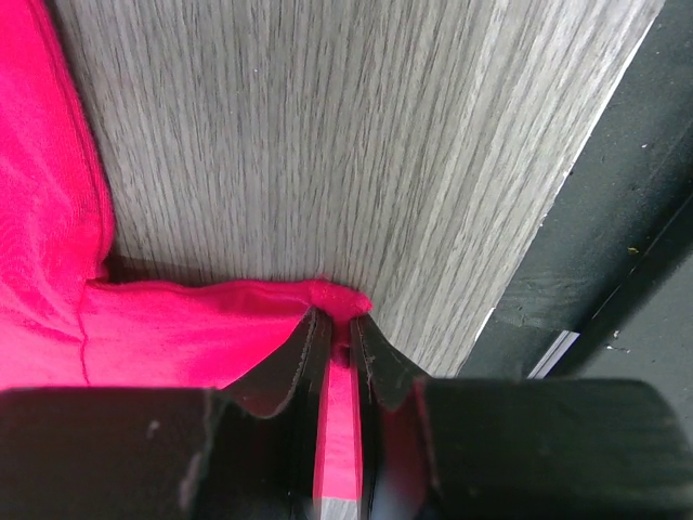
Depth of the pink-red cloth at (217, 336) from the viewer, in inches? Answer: That's 6.1 inches.
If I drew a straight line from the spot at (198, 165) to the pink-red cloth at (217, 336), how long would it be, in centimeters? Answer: That's roughly 6.7 centimeters.
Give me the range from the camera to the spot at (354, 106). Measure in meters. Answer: Approximately 0.099 meters.
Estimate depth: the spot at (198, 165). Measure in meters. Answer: Maybe 0.115 meters.
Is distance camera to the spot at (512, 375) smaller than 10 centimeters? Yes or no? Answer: No
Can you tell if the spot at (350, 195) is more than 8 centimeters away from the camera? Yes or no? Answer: Yes
